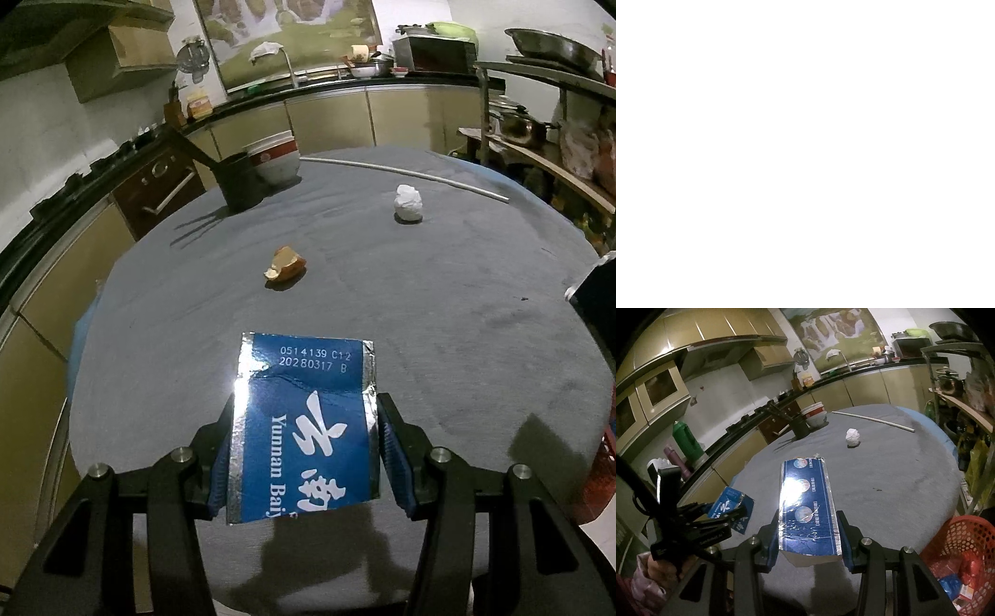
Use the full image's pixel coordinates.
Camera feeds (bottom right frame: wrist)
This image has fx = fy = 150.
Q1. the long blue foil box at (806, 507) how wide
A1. Close to 43 mm.

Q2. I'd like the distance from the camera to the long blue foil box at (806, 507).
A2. I'd say 112 mm.

